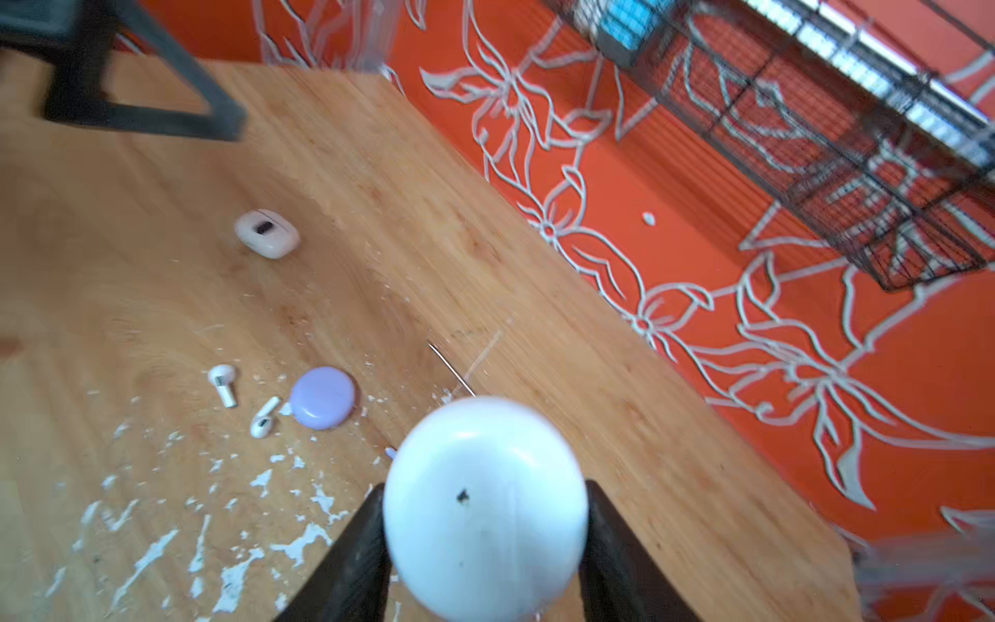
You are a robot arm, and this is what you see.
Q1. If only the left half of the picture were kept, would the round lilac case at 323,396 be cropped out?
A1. no

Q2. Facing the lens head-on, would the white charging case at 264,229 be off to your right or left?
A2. right

